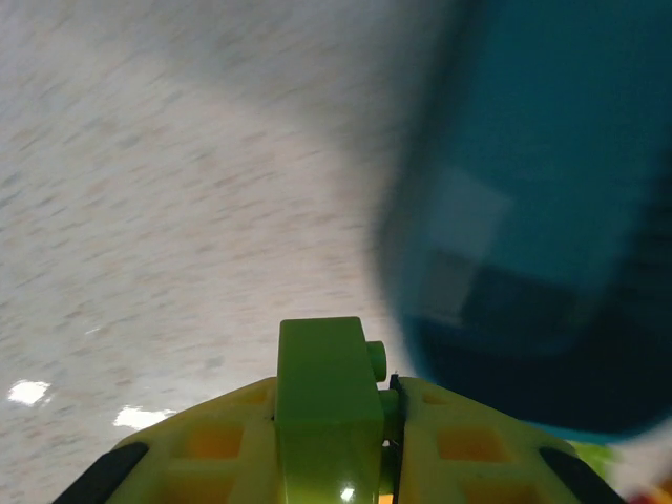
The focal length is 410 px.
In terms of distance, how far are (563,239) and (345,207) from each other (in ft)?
0.404

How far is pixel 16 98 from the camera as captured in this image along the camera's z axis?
156 mm

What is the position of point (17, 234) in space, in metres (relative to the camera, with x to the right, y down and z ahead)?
(-0.130, -0.007, 0.165)

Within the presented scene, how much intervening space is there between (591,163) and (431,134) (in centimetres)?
9.4

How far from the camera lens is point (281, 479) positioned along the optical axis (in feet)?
0.247

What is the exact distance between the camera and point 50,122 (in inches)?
6.29

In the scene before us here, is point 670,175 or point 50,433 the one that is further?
point 670,175

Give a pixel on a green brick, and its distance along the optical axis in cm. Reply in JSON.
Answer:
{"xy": [322, 361], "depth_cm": 8.2}

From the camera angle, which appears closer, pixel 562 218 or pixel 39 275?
pixel 39 275

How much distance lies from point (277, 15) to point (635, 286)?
224 millimetres

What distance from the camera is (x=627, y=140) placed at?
0.714 ft

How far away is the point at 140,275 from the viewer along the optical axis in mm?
179

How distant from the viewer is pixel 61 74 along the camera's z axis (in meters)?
0.157

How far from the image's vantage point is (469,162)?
200 mm

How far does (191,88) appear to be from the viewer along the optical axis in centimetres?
16.8

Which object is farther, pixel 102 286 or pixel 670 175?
pixel 670 175

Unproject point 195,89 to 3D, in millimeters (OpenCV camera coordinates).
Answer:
(-58, -67, 169)

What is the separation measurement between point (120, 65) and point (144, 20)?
0.020m
